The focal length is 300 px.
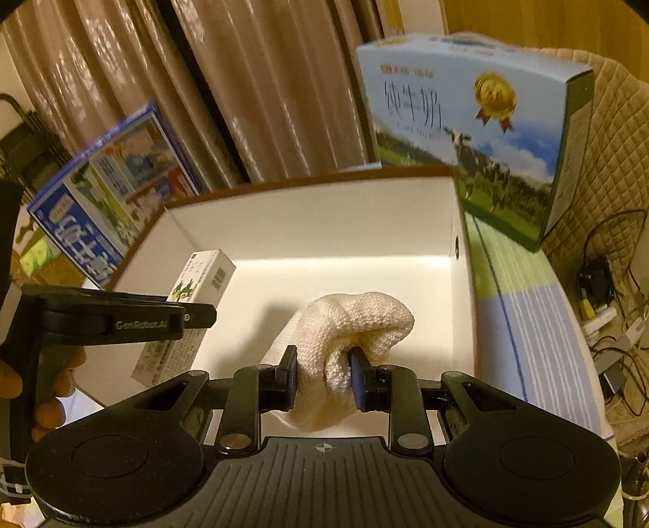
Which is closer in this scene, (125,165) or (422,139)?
(422,139)

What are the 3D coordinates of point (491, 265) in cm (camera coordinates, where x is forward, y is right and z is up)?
(29.6, 18.2, 1.7)

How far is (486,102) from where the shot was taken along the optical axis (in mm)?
222

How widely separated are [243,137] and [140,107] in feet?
1.87

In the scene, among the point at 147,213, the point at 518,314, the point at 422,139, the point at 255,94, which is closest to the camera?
the point at 518,314

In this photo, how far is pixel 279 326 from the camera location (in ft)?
1.05

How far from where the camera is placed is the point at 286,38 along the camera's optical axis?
93.5 cm

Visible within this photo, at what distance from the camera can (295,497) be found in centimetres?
4.2

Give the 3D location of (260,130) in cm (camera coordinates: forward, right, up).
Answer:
(126.3, -29.5, 69.7)

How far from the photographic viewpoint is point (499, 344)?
0.24 meters

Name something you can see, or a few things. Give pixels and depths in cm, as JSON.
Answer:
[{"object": "light blue milk carton case", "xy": [467, 122], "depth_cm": 25.9}, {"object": "dark blue printed case", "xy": [110, 203], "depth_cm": 39.0}, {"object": "bunched white cloth", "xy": [357, 321], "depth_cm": 12.4}]

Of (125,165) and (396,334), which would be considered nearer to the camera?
(396,334)

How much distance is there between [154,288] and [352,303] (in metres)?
0.30

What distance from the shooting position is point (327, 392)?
122 millimetres

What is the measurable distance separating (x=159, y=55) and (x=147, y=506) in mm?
1492

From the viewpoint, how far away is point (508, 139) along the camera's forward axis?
0.23 metres

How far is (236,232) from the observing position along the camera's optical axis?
35.5 centimetres

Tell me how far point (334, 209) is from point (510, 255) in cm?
20.5
